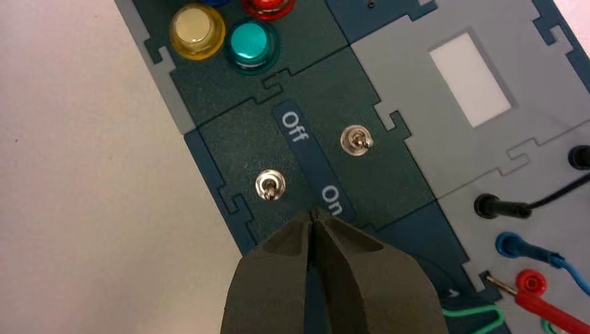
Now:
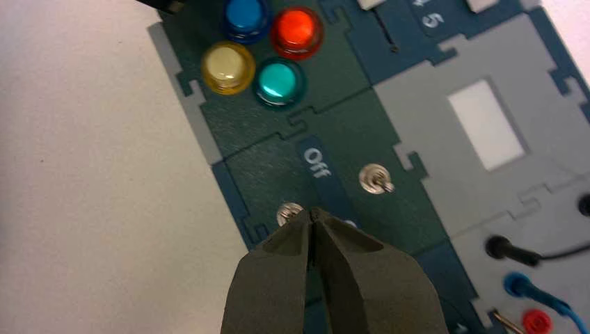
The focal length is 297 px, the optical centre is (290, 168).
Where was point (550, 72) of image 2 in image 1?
[533, 21]
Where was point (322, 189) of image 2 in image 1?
[301, 154]
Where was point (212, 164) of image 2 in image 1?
[185, 133]
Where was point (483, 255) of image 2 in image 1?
[473, 216]
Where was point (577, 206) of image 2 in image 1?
[567, 159]
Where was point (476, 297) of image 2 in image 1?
[468, 260]
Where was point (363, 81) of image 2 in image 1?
[340, 40]
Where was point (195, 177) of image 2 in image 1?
[167, 148]
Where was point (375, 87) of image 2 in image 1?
[353, 45]
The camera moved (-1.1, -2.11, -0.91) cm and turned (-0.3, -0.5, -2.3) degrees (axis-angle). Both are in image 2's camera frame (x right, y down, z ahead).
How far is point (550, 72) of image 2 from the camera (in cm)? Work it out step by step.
Match in image 1: (533, 21)
Lens distortion: small
Without the rotation = (533, 21) rotated by (0.3, 0.5, 2.3) degrees = (544, 28)
Disparity in y = 28 - 72 = -44 px
Pixels from centre = 28 - 168 = -140 px
Depth = (focal length · move down - pixels from centre · move ahead) / disparity = (297 · (-2.11) - (-140) · (-0.91)) / (-44) = (-626.67 - 127.4) / (-44) = -754.07 / (-44) = 17.1 cm
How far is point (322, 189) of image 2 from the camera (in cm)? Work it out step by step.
Match in image 1: (301, 154)
Lens distortion: small
Without the rotation = (301, 154) rotated by (0.3, 0.5, 2.3) degrees = (304, 153)
Disparity in y = 153 - 189 = -36 px
Pixels from centre = 153 - 168 = -15 px
Depth = (focal length · move down - pixels from centre · move ahead) / disparity = (297 · (-2.11) - (-15) · (-0.91)) / (-36) = (-626.67 - 13.65) / (-36) = -640.32 / (-36) = 17.8 cm
